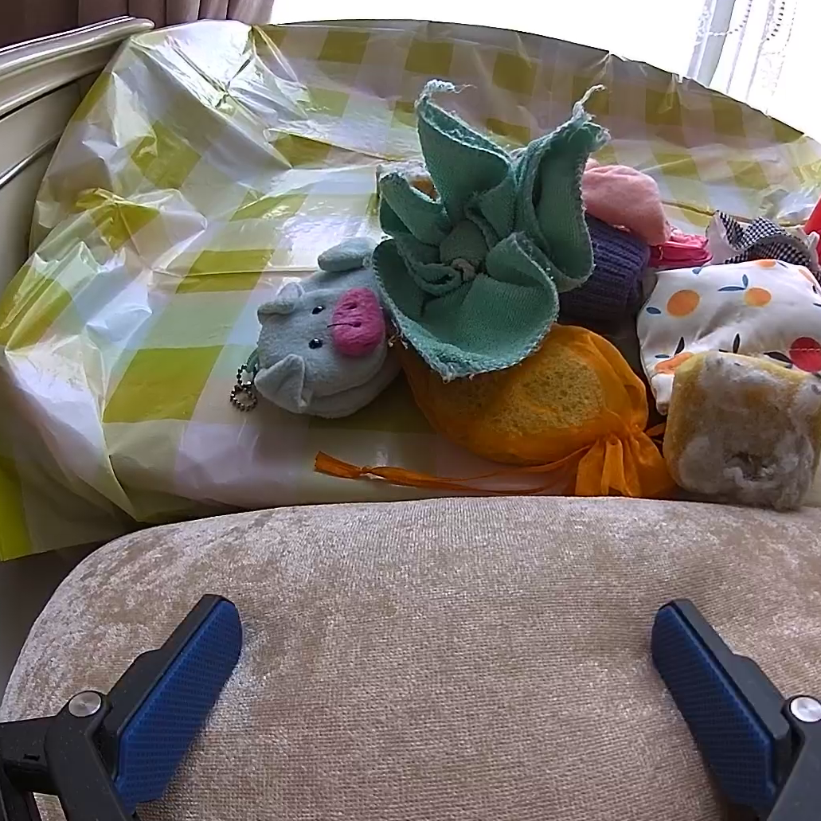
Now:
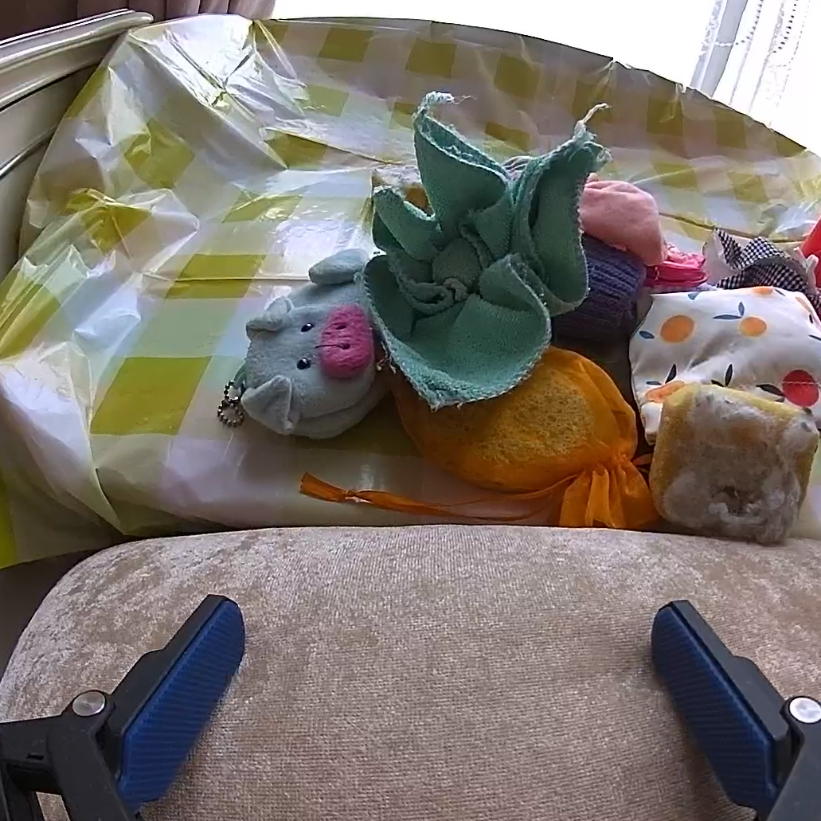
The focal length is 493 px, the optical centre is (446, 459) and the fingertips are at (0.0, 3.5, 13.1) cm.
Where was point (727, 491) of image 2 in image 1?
[741, 456]
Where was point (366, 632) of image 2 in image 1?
[384, 602]
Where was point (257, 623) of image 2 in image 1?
[273, 600]
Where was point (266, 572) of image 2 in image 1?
[281, 548]
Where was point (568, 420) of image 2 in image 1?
[580, 395]
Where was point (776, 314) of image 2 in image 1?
[779, 285]
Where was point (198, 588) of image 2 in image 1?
[212, 566]
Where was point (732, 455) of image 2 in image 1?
[744, 419]
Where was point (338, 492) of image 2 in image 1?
[353, 469]
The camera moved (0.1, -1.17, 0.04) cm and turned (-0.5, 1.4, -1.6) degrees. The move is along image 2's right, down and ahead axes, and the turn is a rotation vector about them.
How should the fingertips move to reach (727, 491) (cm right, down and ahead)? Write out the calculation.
In image 1: (741, 456)
Lens distortion: too large to triangulate
Depth by eye: about 16.1 cm
Right of the camera: about 10.4 cm
Down from the camera: about 1.2 cm
Offset = (right, down, depth) - fingertips = (10.4, 1.2, 16.1) - (0.0, 3.5, 13.1) = (10.4, -2.3, 3.0) cm
Between the fingers? no
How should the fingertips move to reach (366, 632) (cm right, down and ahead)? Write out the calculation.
In image 1: (384, 602)
Lens distortion: too large to triangulate
Depth by eye: about 11.7 cm
Right of the camera: about -2.0 cm
Down from the camera: about 4.3 cm
Offset = (right, down, depth) - fingertips = (-2.0, 4.3, 11.7) - (0.0, 3.5, 13.1) = (-2.0, 0.8, -1.4) cm
Between the fingers? yes
